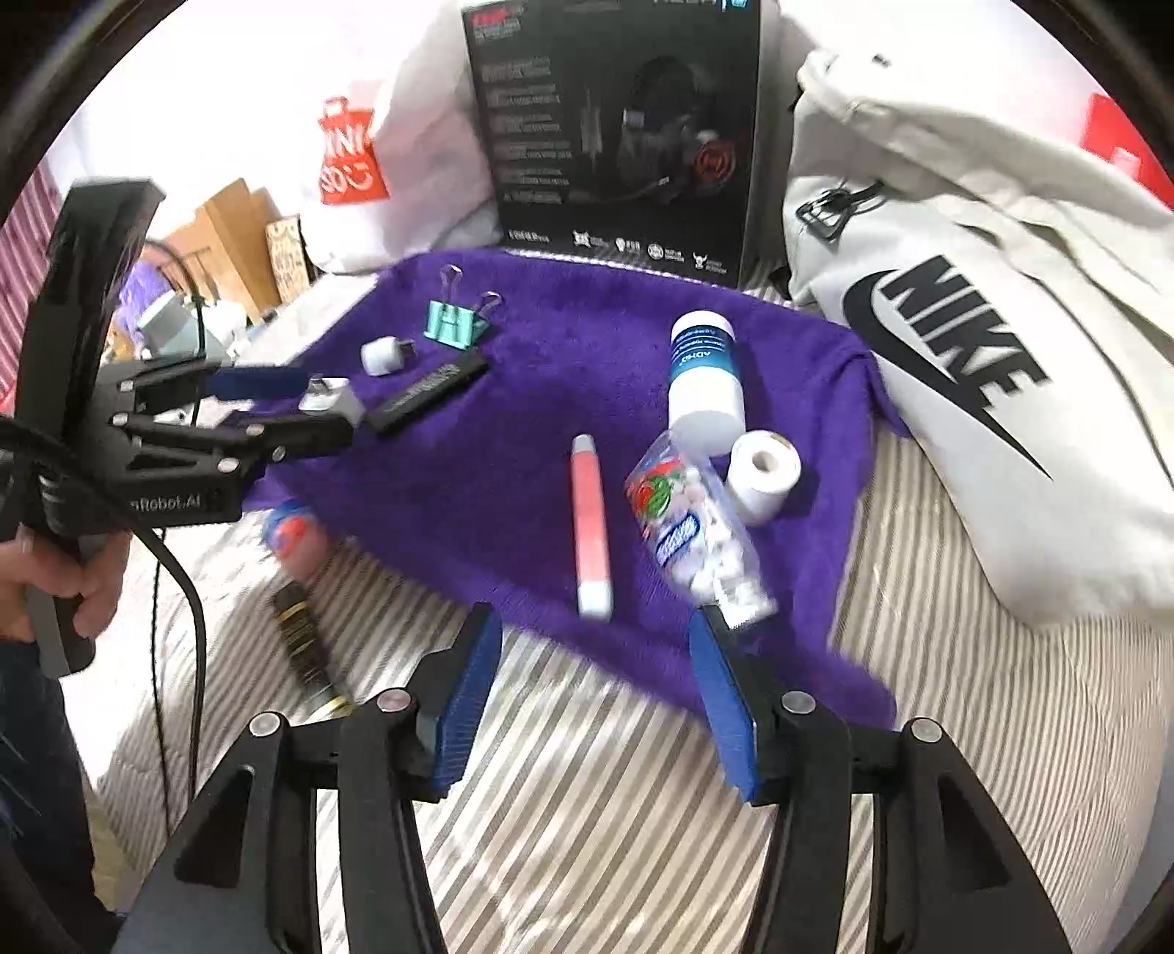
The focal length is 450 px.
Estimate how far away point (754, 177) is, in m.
0.223
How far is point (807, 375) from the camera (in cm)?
21.8
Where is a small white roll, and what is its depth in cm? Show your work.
Location: (764, 461)
Edge pixels: (730, 459), (787, 495)
Apparent span = sqrt((787 - 730)^2 + (495 - 459)^2) = 67 px
Physical span: about 2.7 cm
Depth = focal length * physical span / apparent span = 450 * 2.7 / 67 = 18.1 cm
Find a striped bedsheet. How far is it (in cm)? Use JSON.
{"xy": [593, 826], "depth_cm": 13.6}
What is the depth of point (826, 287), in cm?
22.2
